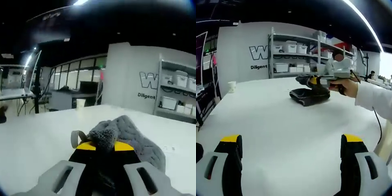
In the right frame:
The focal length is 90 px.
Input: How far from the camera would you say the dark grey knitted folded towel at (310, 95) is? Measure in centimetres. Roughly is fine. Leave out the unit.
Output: 41
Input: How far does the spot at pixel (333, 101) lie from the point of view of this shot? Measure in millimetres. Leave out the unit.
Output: 430
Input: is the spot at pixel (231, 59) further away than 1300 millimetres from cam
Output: Yes
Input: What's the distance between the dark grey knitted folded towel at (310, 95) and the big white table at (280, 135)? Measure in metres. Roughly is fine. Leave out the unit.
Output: 0.25
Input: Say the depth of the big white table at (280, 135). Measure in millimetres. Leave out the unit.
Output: 219
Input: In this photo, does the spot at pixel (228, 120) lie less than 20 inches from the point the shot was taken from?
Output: Yes
